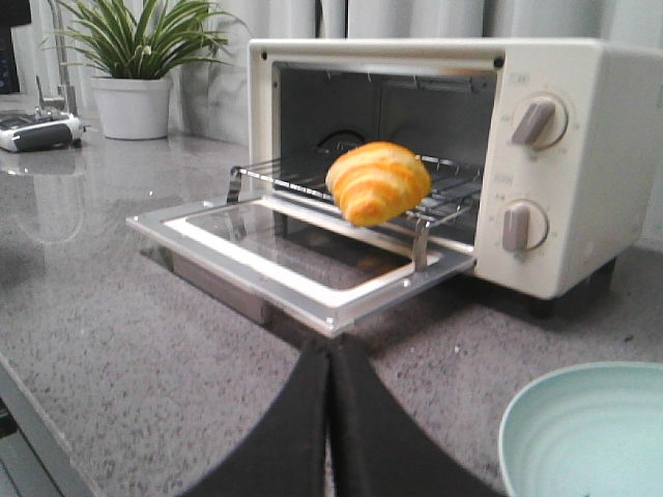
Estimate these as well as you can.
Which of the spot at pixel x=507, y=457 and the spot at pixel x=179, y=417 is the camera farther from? the spot at pixel x=179, y=417
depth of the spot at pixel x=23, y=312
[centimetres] about 36.9 cm
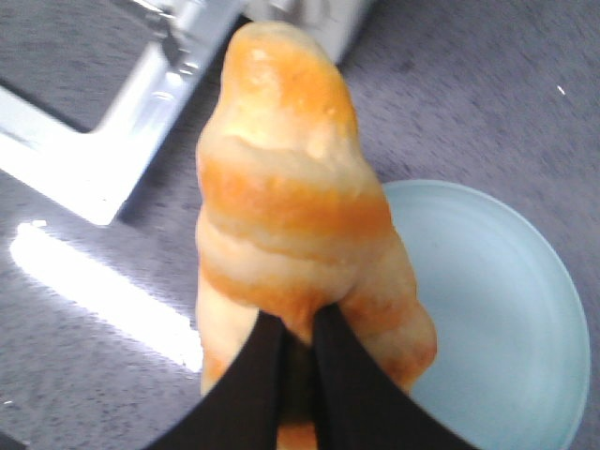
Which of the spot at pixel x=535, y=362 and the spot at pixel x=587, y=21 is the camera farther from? the spot at pixel x=587, y=21
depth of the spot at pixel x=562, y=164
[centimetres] about 33.4 cm
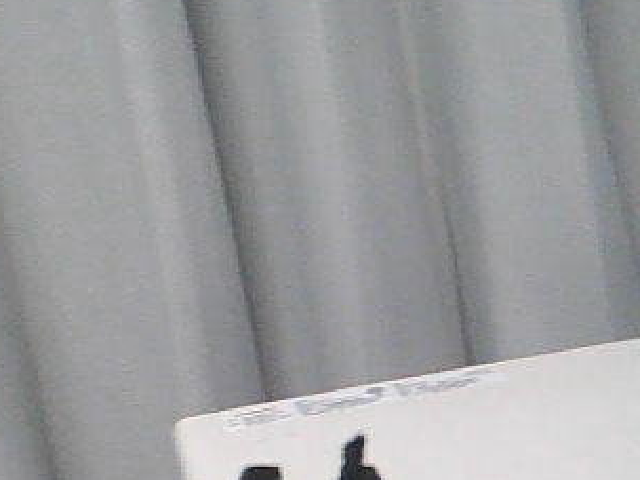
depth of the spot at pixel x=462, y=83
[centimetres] about 69.3 cm
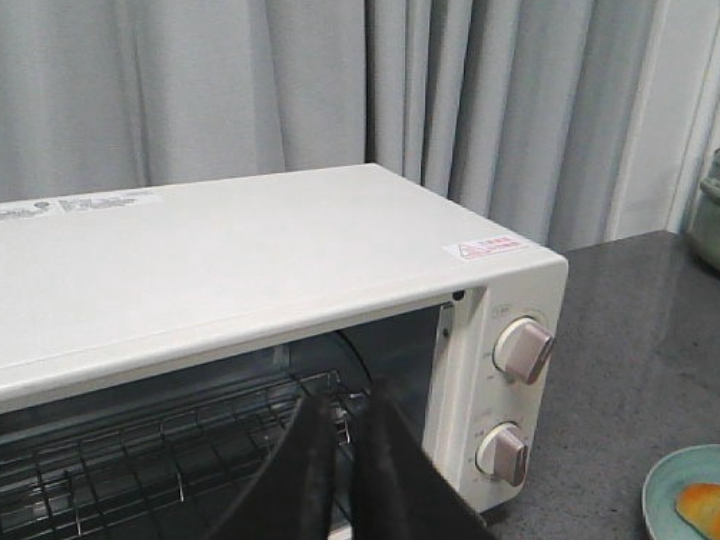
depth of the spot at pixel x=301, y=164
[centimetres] about 71.8 cm
